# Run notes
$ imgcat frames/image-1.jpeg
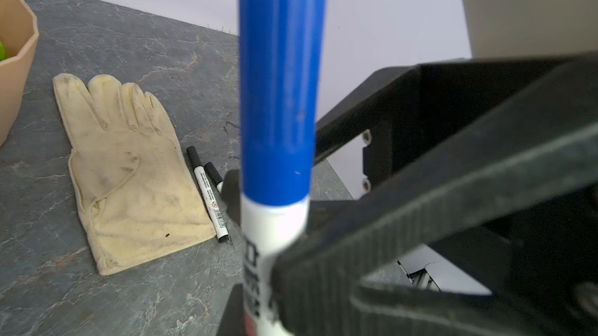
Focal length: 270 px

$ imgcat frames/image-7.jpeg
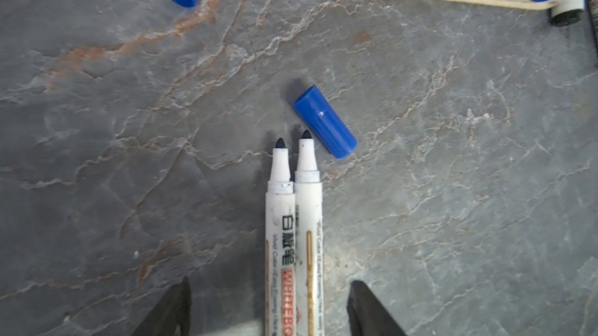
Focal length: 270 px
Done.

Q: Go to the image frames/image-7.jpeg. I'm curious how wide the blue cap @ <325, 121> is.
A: 0.5 inches.
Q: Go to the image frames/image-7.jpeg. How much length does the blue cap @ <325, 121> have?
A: 1.4 inches.
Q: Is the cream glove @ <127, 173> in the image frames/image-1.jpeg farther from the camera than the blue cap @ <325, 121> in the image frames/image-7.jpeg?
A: Yep.
